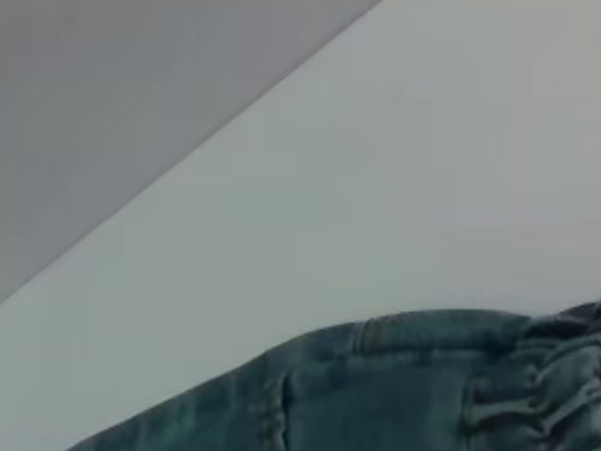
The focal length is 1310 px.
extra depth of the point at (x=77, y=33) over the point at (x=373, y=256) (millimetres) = 60
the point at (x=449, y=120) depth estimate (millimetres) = 404
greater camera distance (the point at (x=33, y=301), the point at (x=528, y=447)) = point at (x=33, y=301)
